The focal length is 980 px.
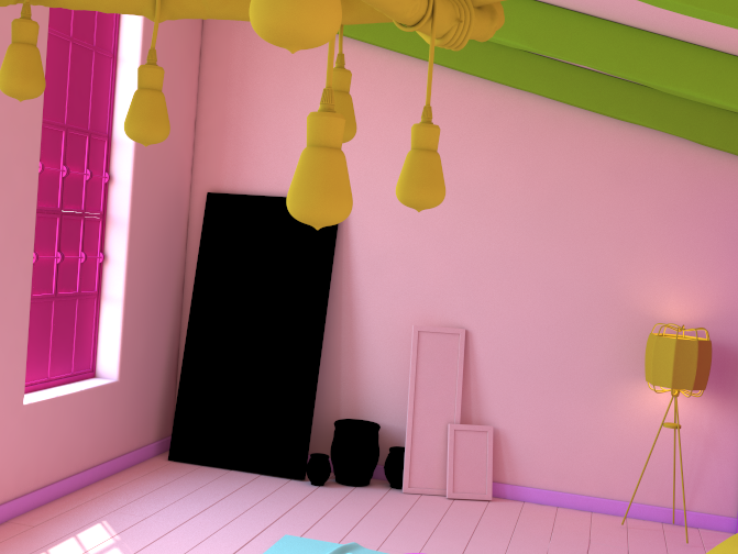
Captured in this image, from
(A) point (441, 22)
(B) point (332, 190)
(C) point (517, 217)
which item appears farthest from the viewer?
(C) point (517, 217)

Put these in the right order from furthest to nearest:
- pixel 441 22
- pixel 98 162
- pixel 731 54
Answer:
pixel 98 162 → pixel 731 54 → pixel 441 22

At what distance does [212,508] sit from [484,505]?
207 cm

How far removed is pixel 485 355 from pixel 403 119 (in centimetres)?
197

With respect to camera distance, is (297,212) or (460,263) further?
(460,263)

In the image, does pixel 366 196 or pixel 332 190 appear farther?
pixel 366 196

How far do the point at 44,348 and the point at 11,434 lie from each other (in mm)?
827

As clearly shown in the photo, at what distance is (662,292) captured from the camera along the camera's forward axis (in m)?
7.30

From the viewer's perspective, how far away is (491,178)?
24.9ft

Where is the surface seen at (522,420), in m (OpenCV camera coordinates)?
(1.18, 1.10, 7.56)

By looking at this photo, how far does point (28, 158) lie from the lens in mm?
5846

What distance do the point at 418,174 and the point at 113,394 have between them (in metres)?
5.70

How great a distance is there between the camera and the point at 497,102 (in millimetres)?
7557

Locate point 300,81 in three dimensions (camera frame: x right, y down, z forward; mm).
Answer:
(-557, -1591, 7932)

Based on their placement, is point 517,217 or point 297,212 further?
point 517,217

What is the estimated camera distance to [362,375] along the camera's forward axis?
785cm

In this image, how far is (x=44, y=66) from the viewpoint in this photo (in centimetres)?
593

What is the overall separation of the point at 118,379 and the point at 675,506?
4238 millimetres

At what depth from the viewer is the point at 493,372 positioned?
7.60 metres

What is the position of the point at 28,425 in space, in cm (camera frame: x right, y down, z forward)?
(-217, 95, 610)

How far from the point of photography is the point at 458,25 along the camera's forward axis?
83.3 inches

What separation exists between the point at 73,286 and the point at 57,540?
6.38ft

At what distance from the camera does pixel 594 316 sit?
292 inches
